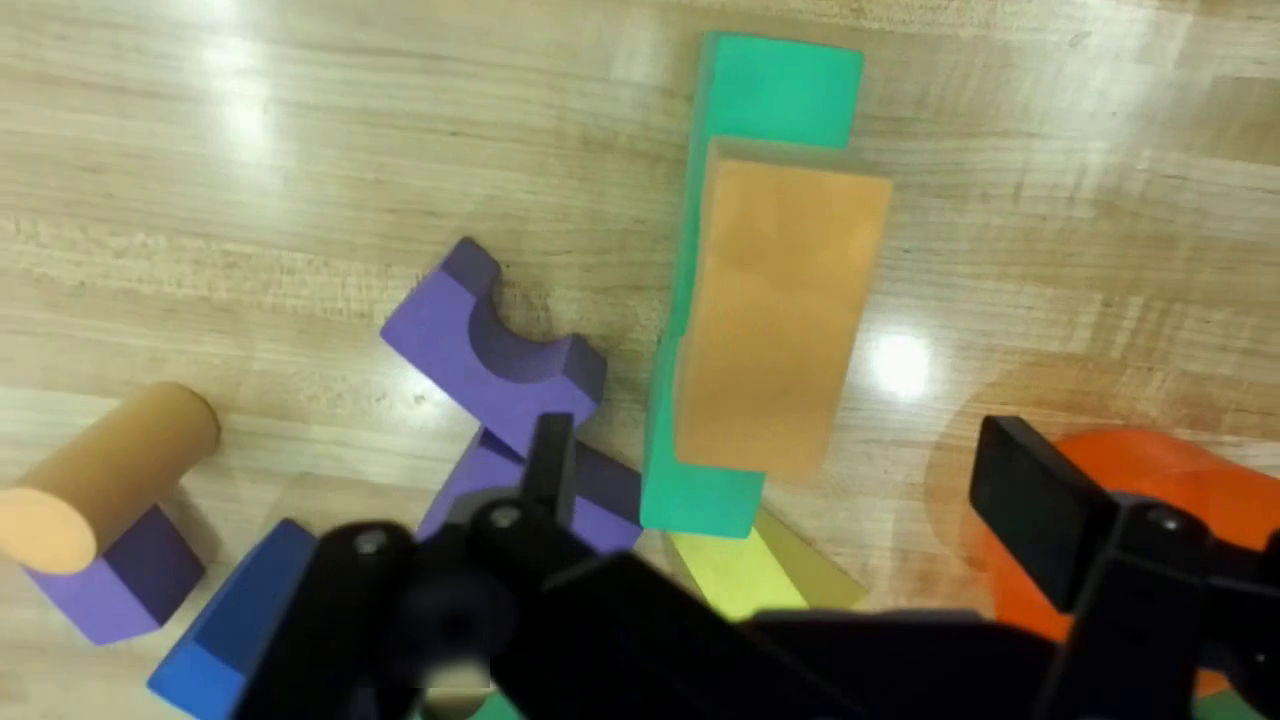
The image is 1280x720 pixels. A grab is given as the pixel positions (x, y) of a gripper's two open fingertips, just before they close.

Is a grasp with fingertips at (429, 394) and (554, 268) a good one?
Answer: Yes

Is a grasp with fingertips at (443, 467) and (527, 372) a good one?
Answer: No

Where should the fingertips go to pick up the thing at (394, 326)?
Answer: [[468, 225], [540, 421]]

